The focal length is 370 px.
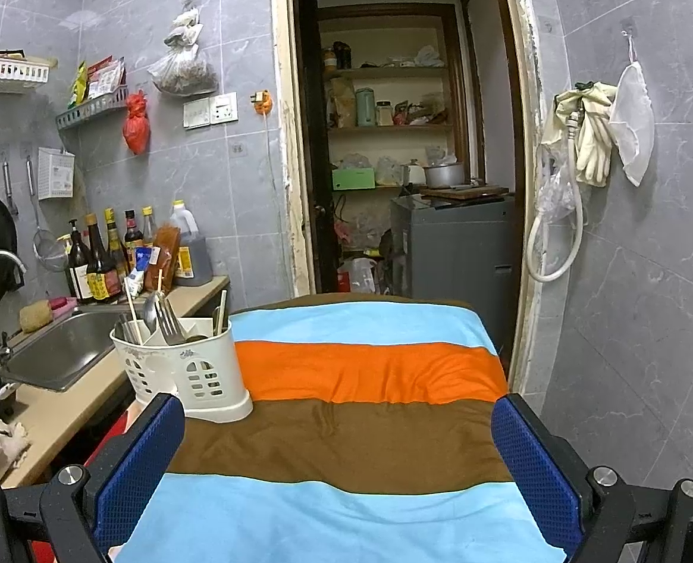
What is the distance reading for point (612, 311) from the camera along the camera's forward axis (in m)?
0.748

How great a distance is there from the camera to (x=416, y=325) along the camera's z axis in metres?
0.668

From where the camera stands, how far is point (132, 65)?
88.1 centimetres

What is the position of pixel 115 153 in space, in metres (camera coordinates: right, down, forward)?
(-0.755, -0.429, 0.976)

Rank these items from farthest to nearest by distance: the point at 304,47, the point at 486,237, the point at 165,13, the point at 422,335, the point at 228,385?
the point at 304,47, the point at 486,237, the point at 165,13, the point at 422,335, the point at 228,385

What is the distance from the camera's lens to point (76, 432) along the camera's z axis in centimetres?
40.9

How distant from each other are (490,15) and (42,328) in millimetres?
2171

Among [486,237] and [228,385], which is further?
[486,237]

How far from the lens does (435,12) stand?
5.812 ft

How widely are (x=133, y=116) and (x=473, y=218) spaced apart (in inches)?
48.96

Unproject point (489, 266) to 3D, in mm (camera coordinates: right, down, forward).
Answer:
(583, -64, 1411)

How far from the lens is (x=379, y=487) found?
0.323m

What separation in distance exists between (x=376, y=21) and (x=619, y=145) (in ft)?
6.364

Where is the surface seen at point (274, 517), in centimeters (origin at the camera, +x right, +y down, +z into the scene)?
(-6.6, 22.0, 28.5)

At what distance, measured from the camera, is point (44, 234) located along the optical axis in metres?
0.829

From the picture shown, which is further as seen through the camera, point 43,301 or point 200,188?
point 200,188

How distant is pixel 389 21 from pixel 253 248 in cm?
186.0

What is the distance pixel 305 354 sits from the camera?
0.588 metres

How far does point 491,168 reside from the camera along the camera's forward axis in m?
1.807

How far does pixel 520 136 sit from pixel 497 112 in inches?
28.98

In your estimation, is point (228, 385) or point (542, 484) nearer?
point (542, 484)

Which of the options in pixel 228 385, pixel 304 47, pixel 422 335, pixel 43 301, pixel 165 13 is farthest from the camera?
pixel 304 47

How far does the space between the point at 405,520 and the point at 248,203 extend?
923 mm
